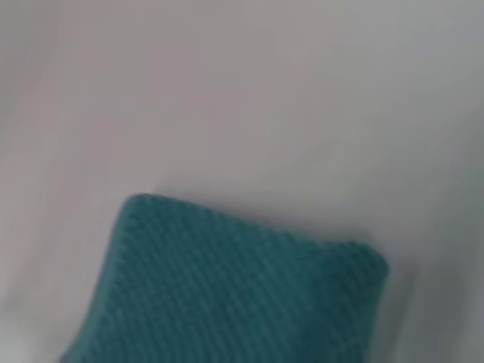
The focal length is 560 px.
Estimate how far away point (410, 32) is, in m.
0.37
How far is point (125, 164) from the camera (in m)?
0.42
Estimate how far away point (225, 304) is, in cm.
34.7
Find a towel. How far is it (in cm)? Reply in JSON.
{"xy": [237, 292], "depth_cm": 34.7}
